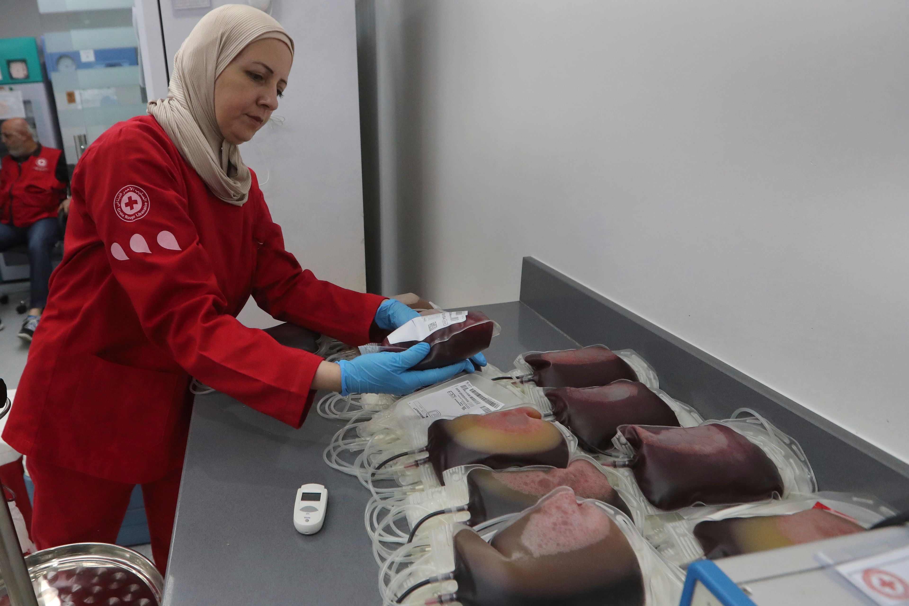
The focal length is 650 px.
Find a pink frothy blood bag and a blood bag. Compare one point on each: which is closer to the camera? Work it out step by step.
Pink frothy blood bag: pixel (769, 532), depth: about 53.7 cm
Blood bag: pixel (492, 498), depth: about 59.6 cm
Comparison: 53.7 < 59.6
Closer: pink frothy blood bag
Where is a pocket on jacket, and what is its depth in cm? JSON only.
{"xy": [124, 404], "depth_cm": 88.5}
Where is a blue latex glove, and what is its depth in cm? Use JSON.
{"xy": [394, 372], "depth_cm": 80.5}
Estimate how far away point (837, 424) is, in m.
0.660
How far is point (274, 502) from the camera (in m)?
0.662
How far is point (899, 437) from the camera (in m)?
0.607
